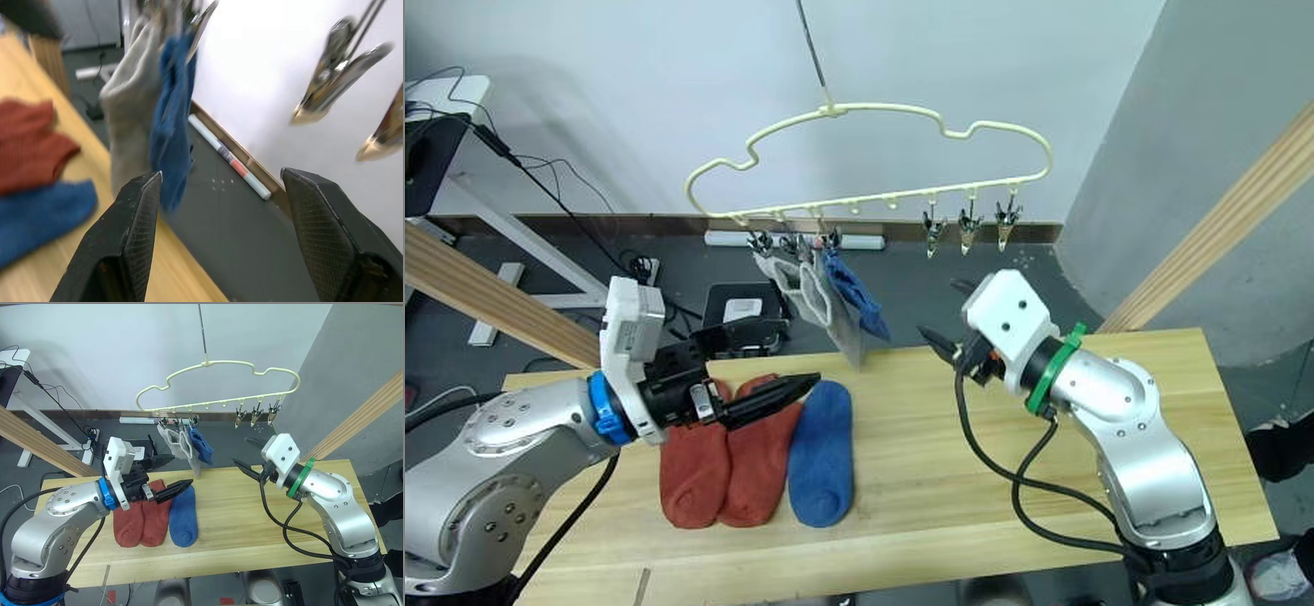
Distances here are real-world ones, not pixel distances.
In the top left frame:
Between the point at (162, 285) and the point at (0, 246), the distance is 160 millimetres.
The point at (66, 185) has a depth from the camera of 298 millimetres.
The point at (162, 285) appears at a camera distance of 255 millimetres.
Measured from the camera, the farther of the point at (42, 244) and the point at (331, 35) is the point at (42, 244).
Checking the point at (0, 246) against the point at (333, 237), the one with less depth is the point at (333, 237).
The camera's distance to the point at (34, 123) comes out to 351 millimetres.
